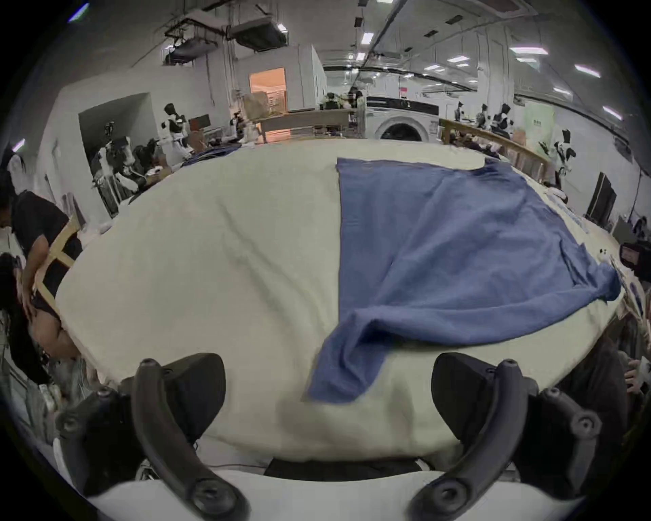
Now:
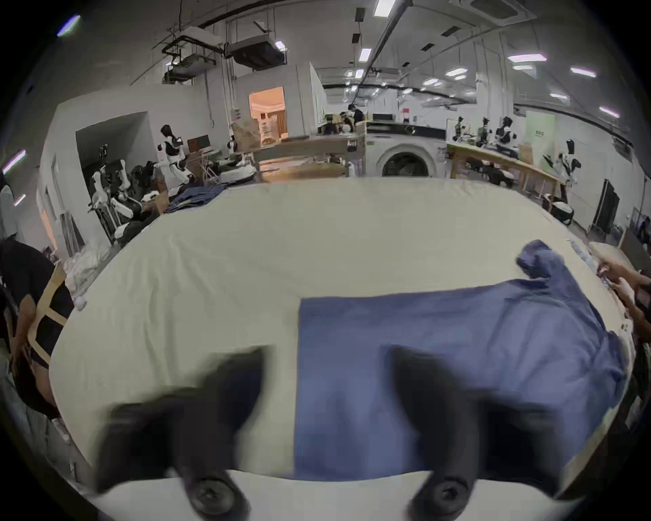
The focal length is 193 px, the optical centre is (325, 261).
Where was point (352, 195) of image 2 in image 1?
[354, 144]
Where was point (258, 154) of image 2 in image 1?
[266, 124]
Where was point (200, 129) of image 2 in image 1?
[200, 109]
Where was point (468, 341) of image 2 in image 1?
[440, 191]
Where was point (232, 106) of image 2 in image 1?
[233, 86]
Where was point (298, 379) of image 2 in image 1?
[327, 198]
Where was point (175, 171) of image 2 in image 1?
[178, 148]
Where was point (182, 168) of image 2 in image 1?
[185, 145]
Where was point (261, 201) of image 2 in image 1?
[278, 148]
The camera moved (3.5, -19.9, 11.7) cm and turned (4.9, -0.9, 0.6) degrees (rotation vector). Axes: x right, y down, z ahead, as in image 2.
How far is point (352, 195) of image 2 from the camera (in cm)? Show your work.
Match in image 1: (354, 144)
Lens distortion: too large to triangulate
Depth ~ 61.4 cm
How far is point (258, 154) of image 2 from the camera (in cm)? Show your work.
Match in image 1: (266, 124)
Lens distortion: too large to triangulate
Depth ~ 125.8 cm
